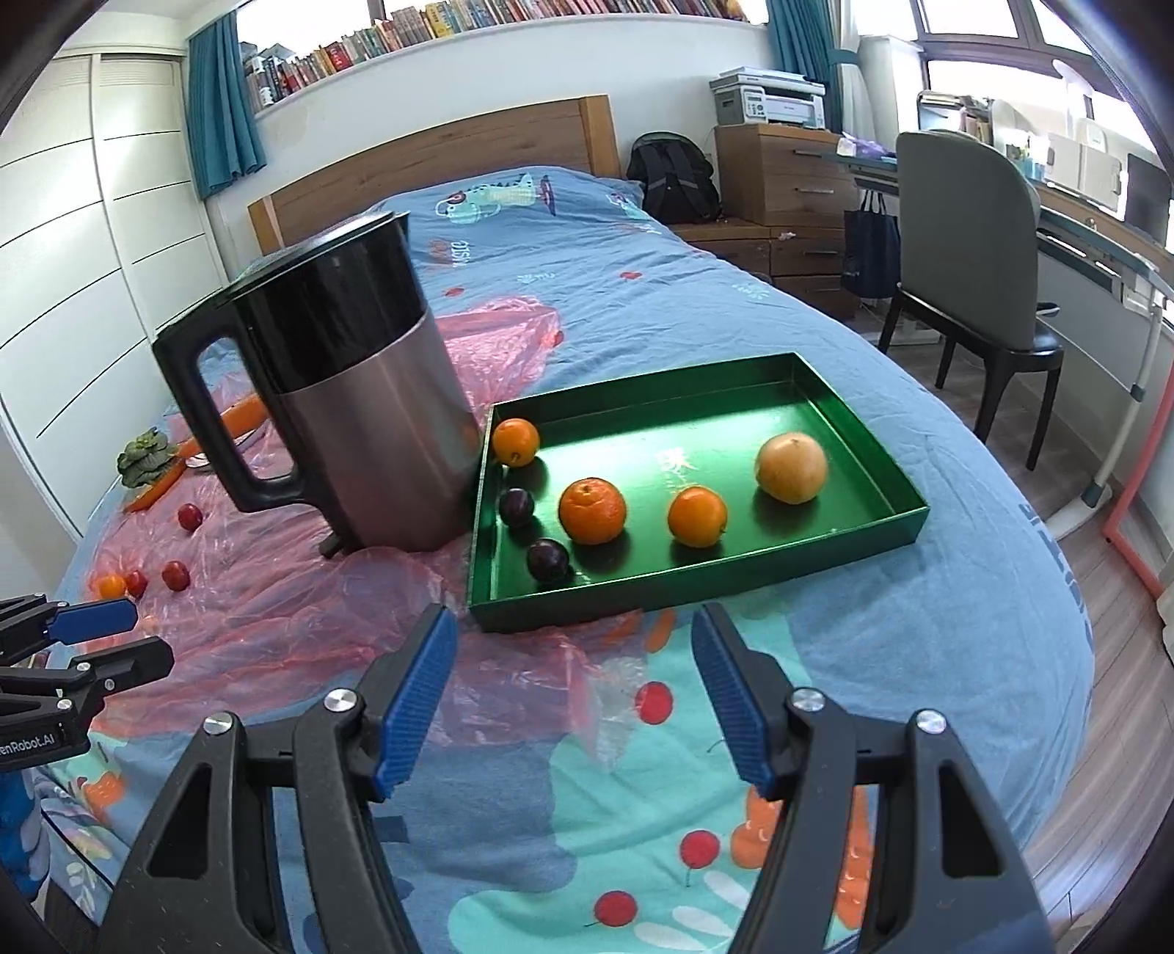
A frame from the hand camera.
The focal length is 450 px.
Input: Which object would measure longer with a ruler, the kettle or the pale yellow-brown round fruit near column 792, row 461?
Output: The kettle
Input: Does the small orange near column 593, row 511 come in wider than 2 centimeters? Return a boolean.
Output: True
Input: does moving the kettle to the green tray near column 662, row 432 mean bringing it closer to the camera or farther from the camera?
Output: Farther
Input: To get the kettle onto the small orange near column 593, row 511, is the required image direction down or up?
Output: Down
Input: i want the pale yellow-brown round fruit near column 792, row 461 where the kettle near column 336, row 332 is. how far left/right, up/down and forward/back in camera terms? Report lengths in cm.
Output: Left: 28.1 centimeters, up: 7.2 centimeters, back: 5.0 centimeters
